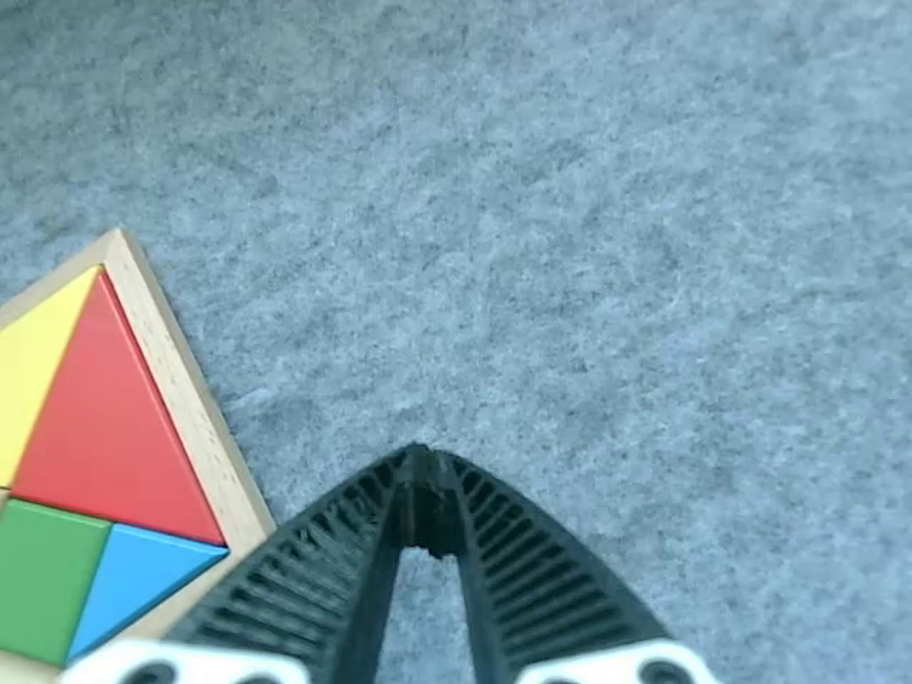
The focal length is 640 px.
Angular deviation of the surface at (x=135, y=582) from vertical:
89°
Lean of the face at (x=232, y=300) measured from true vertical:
90°
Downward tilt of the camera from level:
65°
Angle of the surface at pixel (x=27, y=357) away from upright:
89°
